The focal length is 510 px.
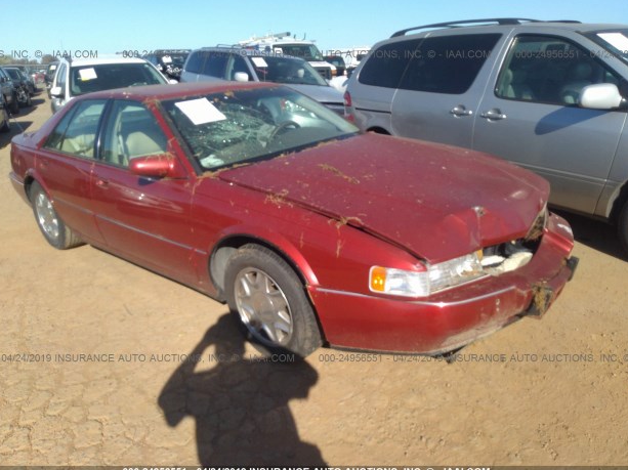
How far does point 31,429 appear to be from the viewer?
8.69 ft

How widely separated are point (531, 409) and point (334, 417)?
3.22 ft

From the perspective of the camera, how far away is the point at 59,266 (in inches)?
181

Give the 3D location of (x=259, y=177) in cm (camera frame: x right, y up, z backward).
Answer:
(-32, 34, -302)

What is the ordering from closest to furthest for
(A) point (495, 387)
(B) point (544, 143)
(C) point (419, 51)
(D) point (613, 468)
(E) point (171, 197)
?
(D) point (613, 468) → (A) point (495, 387) → (E) point (171, 197) → (B) point (544, 143) → (C) point (419, 51)

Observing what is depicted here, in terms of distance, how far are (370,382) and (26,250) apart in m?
3.91

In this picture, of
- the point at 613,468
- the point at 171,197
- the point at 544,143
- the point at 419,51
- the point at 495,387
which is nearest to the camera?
the point at 613,468

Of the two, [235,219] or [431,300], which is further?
[235,219]

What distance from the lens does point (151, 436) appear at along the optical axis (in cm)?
256

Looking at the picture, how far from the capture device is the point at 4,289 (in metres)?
4.25

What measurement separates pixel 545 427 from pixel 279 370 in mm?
1418

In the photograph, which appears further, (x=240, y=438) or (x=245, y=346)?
(x=245, y=346)

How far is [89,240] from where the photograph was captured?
14.2 feet

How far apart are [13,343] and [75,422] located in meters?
1.10

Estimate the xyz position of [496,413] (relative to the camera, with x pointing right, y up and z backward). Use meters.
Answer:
(0.90, -0.88, -2.55)

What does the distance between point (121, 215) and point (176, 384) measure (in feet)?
4.49

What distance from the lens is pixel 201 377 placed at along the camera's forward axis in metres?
2.97

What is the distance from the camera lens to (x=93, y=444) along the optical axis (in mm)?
2529

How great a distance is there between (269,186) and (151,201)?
94 centimetres

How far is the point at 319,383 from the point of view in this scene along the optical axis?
2.85m

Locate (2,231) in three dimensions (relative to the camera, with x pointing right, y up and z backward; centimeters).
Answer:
(-344, 3, -564)

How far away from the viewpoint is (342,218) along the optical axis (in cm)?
252

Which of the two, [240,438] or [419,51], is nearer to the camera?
[240,438]
